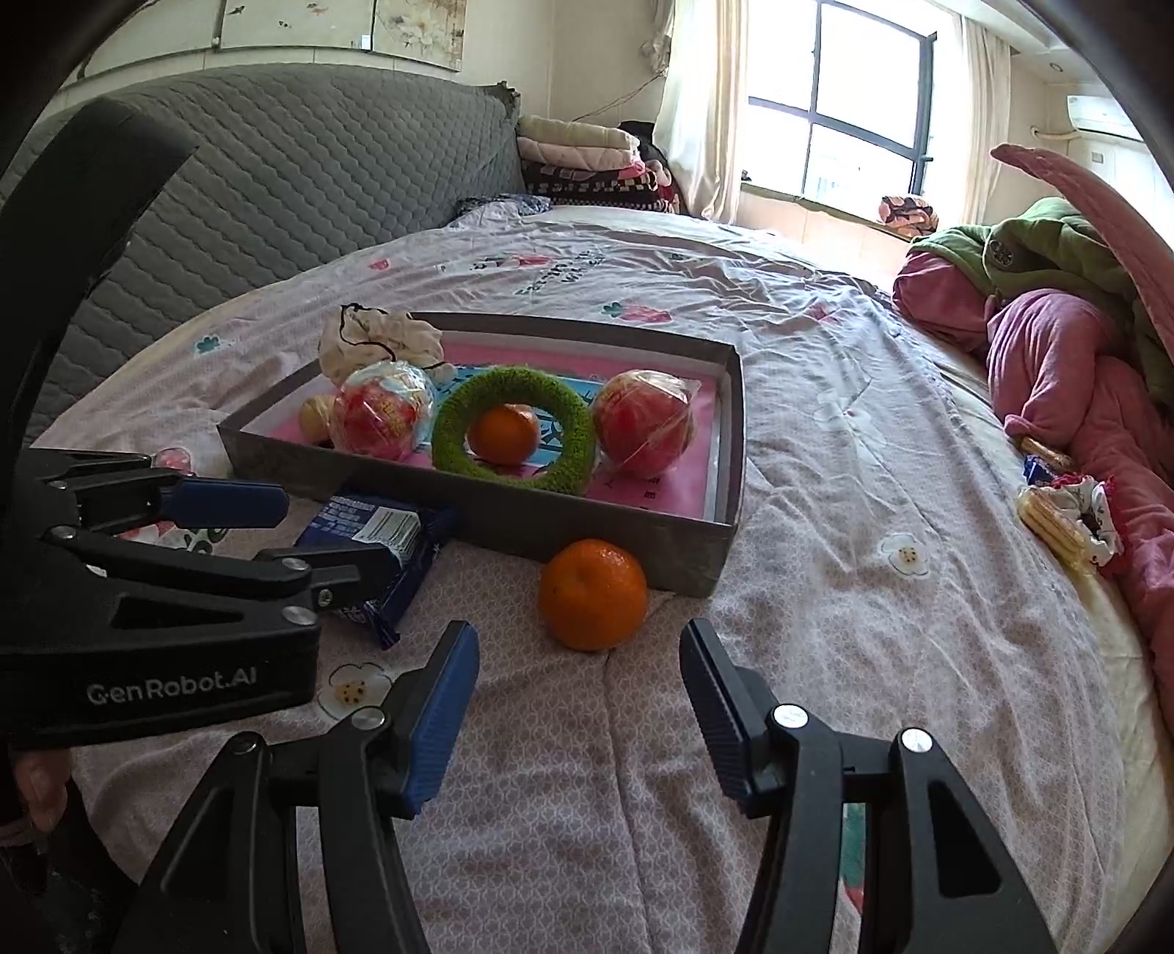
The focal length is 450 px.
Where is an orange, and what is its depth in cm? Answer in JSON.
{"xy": [593, 591], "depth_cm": 14.8}
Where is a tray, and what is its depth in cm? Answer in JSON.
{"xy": [679, 534], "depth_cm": 16.1}
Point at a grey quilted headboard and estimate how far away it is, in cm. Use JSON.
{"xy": [279, 190], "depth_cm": 58.1}
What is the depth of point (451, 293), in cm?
48.0
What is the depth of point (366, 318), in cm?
28.5
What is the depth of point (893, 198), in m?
1.699
